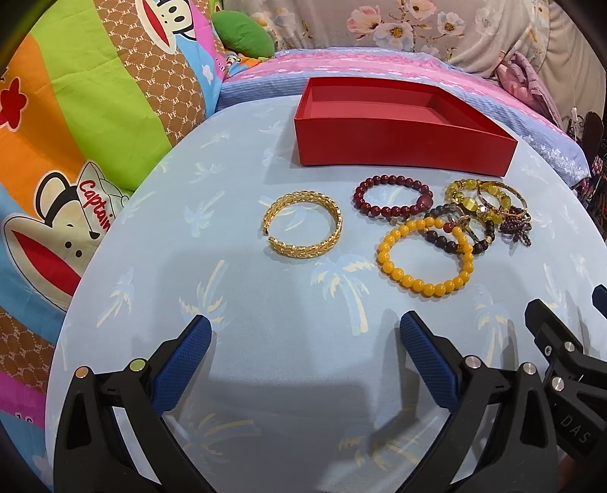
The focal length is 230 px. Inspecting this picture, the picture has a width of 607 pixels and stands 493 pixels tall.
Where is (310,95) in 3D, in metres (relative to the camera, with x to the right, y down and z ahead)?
(0.011, -0.252, 0.332)

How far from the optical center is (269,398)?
0.317 ft

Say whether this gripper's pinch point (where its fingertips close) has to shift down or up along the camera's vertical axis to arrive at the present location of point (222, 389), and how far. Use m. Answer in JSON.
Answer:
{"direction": "down", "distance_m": 0.040}

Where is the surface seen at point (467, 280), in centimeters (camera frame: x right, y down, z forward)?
(10.3, 2.2, 12.0)

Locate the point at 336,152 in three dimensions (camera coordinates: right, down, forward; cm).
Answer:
(3.0, -8.6, 20.1)

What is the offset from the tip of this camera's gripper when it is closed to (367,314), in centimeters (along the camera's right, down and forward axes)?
(3.5, 0.3, -0.9)

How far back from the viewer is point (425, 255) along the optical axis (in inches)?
5.59

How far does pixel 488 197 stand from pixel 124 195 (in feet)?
1.479

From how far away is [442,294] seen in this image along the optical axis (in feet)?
0.392

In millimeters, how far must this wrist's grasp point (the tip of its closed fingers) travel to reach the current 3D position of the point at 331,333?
23

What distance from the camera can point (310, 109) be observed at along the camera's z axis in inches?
12.20

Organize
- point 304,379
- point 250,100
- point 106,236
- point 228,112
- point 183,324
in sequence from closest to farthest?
1. point 304,379
2. point 183,324
3. point 106,236
4. point 228,112
5. point 250,100

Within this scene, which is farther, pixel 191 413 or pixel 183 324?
pixel 183 324

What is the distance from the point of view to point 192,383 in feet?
0.332

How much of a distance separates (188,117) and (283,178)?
0.286m

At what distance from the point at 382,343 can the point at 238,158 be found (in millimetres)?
234

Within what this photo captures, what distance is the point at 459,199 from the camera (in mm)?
160

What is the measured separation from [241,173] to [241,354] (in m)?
0.175

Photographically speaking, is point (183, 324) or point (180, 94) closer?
point (183, 324)

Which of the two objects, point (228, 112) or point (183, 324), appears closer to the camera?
point (183, 324)

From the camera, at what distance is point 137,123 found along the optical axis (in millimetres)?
240

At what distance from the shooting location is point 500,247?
0.446 feet

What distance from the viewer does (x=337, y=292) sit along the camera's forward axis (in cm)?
13.2

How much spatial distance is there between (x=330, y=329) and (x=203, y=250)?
0.350ft

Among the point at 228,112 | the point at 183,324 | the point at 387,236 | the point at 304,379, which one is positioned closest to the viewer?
the point at 304,379

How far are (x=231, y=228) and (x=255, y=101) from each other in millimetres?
384

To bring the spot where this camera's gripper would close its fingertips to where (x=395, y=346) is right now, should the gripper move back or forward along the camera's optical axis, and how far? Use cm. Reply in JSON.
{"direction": "back", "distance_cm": 2.3}
